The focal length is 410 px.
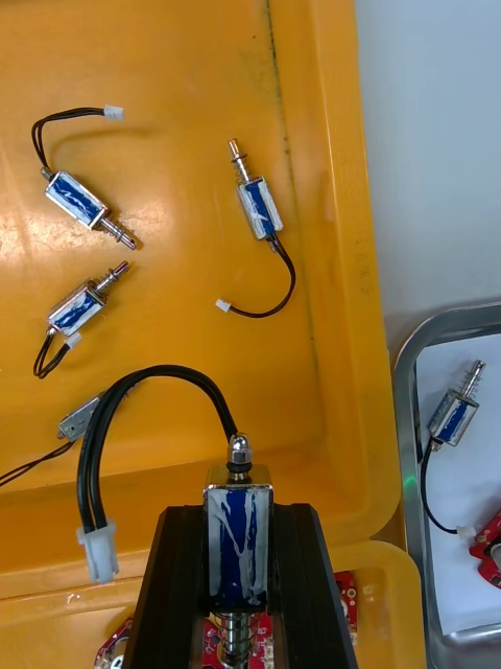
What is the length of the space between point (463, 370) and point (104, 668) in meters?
0.300

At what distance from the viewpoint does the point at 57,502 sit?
245 millimetres

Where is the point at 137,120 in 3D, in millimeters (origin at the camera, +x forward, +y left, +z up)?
(218, 55, 109)

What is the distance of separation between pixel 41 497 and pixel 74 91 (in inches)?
9.29

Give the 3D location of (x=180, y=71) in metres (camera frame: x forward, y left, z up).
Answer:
(0.214, 0.032, 0.133)

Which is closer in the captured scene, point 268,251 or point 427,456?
point 268,251

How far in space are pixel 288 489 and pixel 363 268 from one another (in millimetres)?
126

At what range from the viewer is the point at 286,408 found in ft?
0.831

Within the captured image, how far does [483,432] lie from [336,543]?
13.0cm

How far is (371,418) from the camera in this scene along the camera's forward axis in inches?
7.24

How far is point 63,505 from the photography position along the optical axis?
0.242 metres

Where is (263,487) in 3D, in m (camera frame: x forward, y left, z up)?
(0.096, -0.005, -0.038)

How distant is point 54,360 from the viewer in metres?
0.212

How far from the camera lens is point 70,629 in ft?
0.914

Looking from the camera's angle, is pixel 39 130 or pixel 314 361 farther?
pixel 314 361

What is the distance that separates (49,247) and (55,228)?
0.011m

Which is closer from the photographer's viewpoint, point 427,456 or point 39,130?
point 39,130

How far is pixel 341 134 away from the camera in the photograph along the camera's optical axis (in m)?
0.160

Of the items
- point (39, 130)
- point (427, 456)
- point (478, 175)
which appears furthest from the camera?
point (427, 456)

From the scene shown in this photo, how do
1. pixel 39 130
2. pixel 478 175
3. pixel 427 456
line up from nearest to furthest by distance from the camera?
pixel 39 130
pixel 478 175
pixel 427 456

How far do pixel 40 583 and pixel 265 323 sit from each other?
6.92 inches

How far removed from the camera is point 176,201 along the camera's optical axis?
0.226 metres

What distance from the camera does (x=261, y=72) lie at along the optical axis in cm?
21.5
